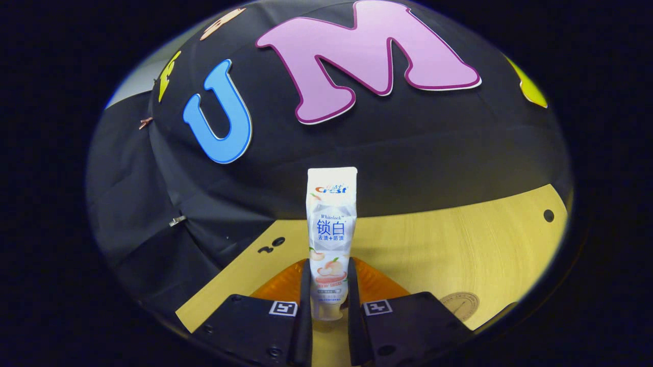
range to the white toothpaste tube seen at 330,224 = 11 centimeters
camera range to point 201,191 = 55 centimeters
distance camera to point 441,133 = 23 centimeters
